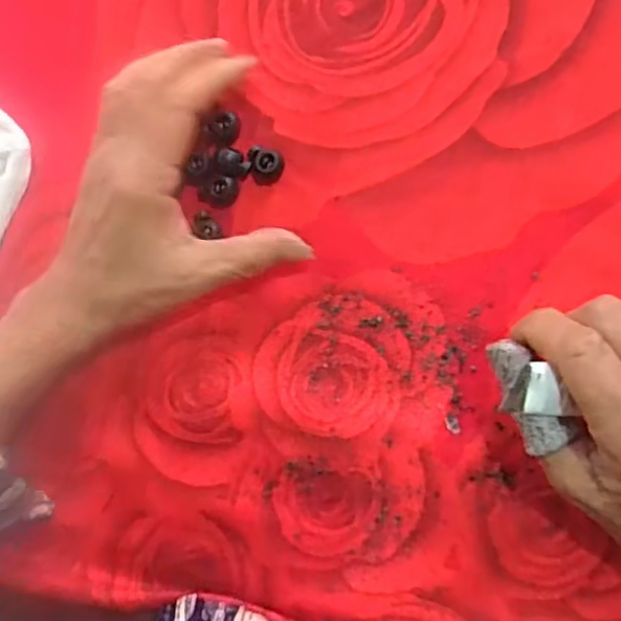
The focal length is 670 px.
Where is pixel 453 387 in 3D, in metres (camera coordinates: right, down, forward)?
(0.067, 0.035, 0.321)

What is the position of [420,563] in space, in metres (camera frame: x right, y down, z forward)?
(0.049, 0.112, 0.315)

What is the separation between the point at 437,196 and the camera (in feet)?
1.058

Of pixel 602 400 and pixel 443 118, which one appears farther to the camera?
pixel 443 118

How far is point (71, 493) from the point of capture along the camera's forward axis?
347 millimetres

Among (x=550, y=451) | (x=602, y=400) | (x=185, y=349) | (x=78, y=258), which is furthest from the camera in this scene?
(x=185, y=349)

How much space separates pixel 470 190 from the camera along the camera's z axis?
1.047 feet

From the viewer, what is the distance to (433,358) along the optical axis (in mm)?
325

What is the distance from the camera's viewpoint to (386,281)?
1.073ft

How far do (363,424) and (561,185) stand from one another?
146 mm

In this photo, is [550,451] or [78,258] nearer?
[550,451]

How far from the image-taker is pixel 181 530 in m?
0.338

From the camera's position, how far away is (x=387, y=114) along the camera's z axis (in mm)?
325

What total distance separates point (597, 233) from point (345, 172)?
0.398 ft

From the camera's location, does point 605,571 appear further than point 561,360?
Yes

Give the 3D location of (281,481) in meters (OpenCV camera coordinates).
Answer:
(-0.014, 0.080, 0.333)

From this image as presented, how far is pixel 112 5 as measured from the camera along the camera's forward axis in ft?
1.137

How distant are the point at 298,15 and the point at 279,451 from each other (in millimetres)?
219

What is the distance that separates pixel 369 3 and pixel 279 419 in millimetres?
212

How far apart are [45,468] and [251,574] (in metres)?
0.116

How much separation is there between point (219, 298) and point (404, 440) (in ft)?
0.373

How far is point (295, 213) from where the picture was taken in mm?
331

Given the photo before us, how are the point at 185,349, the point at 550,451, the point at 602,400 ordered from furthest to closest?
the point at 185,349 → the point at 550,451 → the point at 602,400
